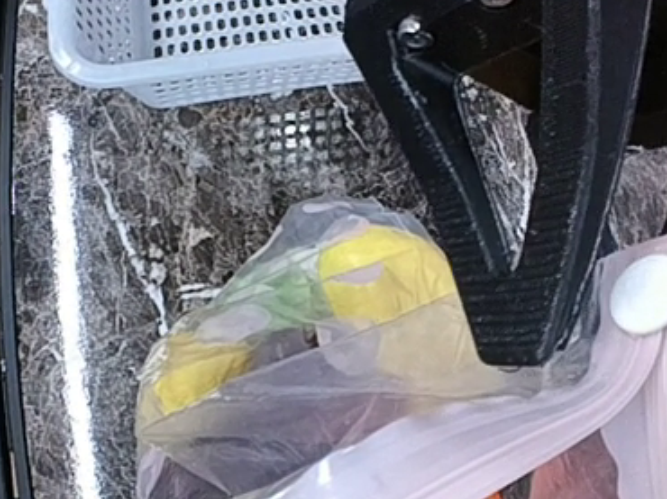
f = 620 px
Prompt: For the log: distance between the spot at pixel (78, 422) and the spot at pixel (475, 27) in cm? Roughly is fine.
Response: 33

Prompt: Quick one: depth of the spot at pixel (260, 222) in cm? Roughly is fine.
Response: 39

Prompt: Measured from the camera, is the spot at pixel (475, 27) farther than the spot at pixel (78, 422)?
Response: no

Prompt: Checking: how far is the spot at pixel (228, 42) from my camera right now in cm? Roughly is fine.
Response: 42

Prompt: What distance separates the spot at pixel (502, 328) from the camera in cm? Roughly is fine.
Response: 10

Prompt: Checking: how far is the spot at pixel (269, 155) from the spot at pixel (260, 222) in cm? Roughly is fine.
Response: 5

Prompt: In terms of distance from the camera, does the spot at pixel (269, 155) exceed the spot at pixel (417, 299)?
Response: yes

